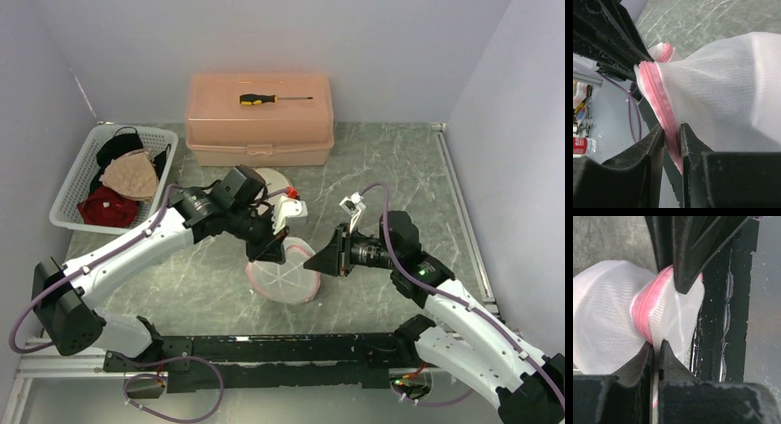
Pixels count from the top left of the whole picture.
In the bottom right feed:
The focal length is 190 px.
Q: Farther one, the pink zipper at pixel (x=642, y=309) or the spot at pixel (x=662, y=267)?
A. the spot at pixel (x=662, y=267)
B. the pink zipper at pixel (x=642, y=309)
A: A. the spot at pixel (x=662, y=267)
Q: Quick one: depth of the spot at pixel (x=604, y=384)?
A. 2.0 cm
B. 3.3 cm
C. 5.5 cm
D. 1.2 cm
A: B. 3.3 cm
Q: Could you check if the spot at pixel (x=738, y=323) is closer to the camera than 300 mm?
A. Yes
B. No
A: B. No
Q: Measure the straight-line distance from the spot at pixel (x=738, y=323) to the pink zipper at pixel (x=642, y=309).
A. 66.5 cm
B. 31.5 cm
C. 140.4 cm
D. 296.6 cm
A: B. 31.5 cm
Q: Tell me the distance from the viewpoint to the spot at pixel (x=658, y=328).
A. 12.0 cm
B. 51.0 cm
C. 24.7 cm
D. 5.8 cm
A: A. 12.0 cm
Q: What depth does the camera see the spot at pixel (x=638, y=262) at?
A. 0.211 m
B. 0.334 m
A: B. 0.334 m
